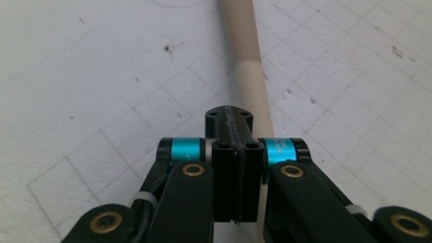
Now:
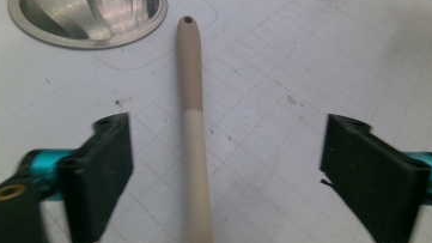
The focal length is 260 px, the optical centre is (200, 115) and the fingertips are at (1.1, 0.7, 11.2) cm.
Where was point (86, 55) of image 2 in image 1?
out of view
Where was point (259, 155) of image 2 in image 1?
[353, 124]
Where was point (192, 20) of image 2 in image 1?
out of view
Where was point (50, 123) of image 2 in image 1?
[86, 73]
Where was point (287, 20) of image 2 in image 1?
out of view
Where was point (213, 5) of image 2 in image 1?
out of view
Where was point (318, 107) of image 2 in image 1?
out of view
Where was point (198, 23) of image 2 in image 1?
out of view
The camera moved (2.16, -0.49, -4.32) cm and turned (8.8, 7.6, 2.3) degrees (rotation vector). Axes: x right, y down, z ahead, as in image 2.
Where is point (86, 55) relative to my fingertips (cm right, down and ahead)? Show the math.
Match in image 1: out of view, so can't triangulate
Depth: about 21.8 cm
Right of the camera = (x - centre x) * depth / focal length = (86 - 200) * 21.8 / 260 = -9.6 cm
Down from the camera = (y - centre y) * depth / focal length = (55 - 115) * 21.8 / 260 = -5.0 cm
Offset = (right, down, depth) - fingertips = (-9.6, -5.0, 21.8) - (1.1, 0.7, 11.2) = (-10.7, -5.7, 10.6) cm
Is that point where the fingertips would close? no
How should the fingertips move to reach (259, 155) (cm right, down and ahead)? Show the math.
Match in image 1: (353, 124)
Lens distortion: small
Corrected for the turn = (353, 124) rotated by (-8.8, -7.6, -2.3) degrees = (313, 157)
Shift in x = 313 - 259 = 54 px
Pixels from centre = 313 - 200 = 113 px
Depth = (focal length * move right - pixels from centre * move ahead) / shift = (260 * 2.16 - 113 * (-4.32)) / 54 = (561.6 - (-488.16)) / 54 = 1049.76 / 54 = 19.4 cm
Right of the camera = (x - centre x) * depth / focal length = (259 - 200) * 19.4 / 260 = 4.4 cm
Down from the camera = (y - centre y) * depth / focal length = (155 - 115) * 19.4 / 260 = 3.0 cm
Offset = (right, down, depth) - fingertips = (4.4, 3.0, 19.4) - (1.1, 0.7, 11.2) = (3.3, 2.3, 8.2) cm
Is that point where the fingertips would close? no
